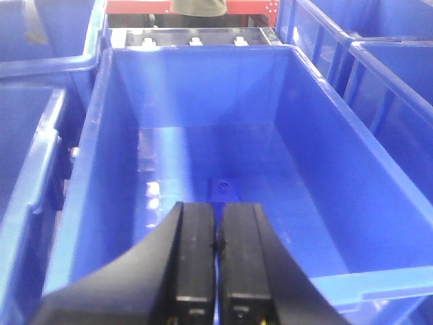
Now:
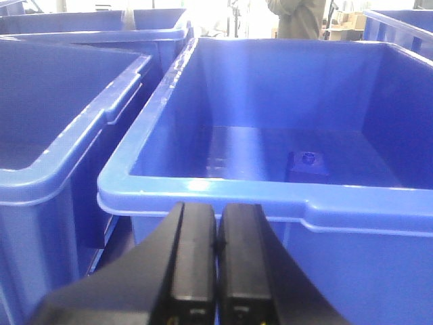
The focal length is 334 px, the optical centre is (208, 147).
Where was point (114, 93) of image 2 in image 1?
[33, 174]
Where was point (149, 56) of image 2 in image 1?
[63, 91]
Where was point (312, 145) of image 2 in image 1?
[232, 144]
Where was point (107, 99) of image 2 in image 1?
[27, 185]
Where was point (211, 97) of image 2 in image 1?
[134, 104]
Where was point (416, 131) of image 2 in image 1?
[312, 141]
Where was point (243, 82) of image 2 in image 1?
[164, 89]
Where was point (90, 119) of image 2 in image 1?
[16, 224]
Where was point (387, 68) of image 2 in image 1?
[292, 72]
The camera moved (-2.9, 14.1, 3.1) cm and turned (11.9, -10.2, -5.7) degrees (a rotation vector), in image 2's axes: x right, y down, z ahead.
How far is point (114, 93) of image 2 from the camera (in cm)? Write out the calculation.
In image 1: (33, 174)
Lens distortion: small
Without the rotation = (33, 174) rotated by (-11.9, 10.2, 5.7) degrees = (94, 227)
Parallax in y = 227 - 93 = 134 px
Pixels from centre = 227 - 147 = 80 px
Depth = (focal length × move down - pixels from centre × move ahead) / parallax = (334 × 14.1 - 80 × 3.1) / 134 = (4709.4 - 248) / 134 = 4461.4 / 134 = 33.3 cm
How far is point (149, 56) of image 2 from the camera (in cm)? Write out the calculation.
In image 1: (63, 91)
Lens distortion: small
Without the rotation = (63, 91) rotated by (-11.9, 10.2, 5.7) degrees = (133, 152)
Parallax in y = 152 - 56 = 96 px
Pixels from centre = 152 - 147 = 5 px
Depth = (focal length × move down - pixels from centre × move ahead) / parallax = (334 × 14.1 - 5 × 3.1) / 96 = (4709.4 - 15.5) / 96 = 4693.9 / 96 = 48.9 cm
